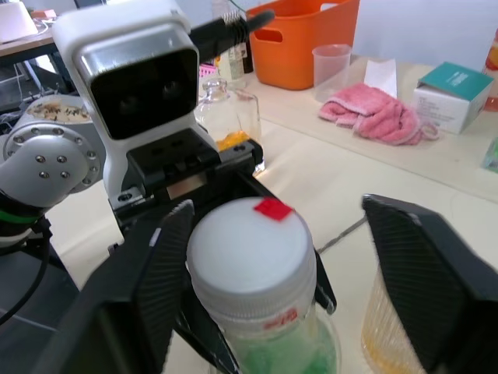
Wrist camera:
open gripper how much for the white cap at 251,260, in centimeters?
3.6 centimeters
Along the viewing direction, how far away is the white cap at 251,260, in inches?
3.4 inches
